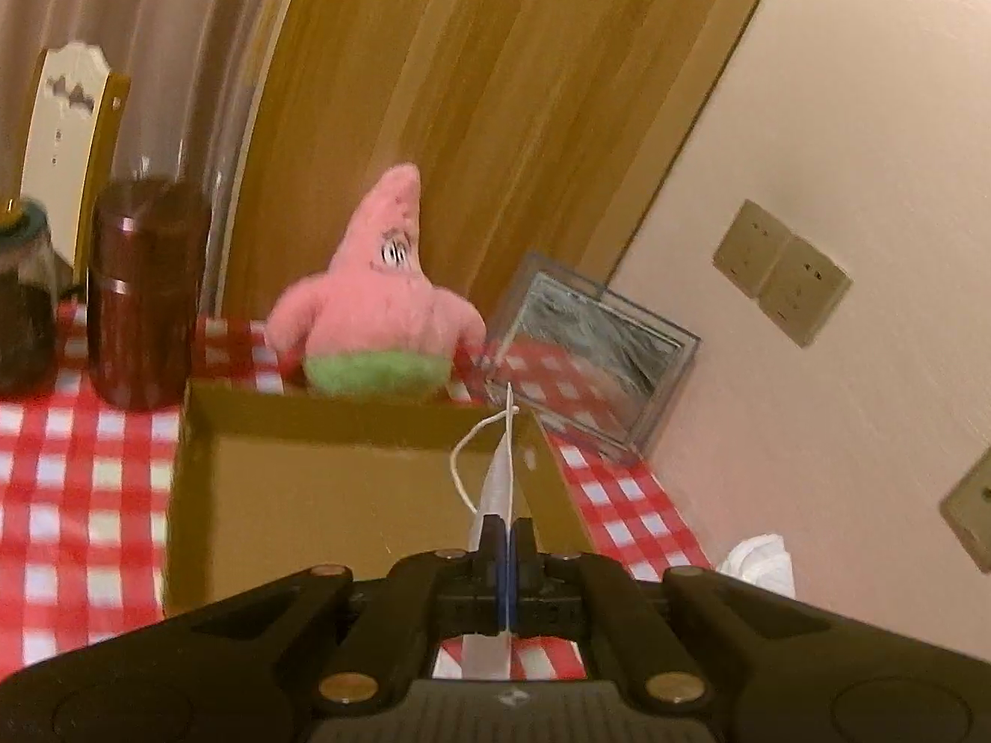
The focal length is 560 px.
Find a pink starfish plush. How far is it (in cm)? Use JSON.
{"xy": [367, 325], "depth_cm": 49.7}
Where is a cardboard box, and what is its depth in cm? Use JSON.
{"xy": [284, 484], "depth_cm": 45.2}
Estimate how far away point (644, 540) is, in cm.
58.2
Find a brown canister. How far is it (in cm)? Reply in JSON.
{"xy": [151, 224], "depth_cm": 35.1}
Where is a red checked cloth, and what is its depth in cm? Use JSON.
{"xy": [51, 491], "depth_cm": 33.4}
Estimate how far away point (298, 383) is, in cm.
55.6
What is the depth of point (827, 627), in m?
0.07
